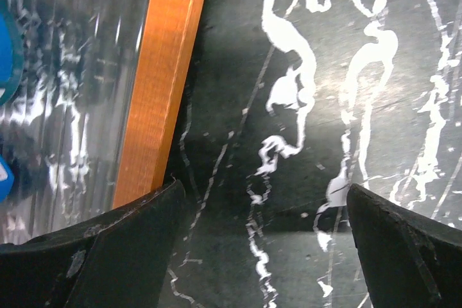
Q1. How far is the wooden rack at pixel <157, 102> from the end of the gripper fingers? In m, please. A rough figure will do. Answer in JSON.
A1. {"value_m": 0.07}

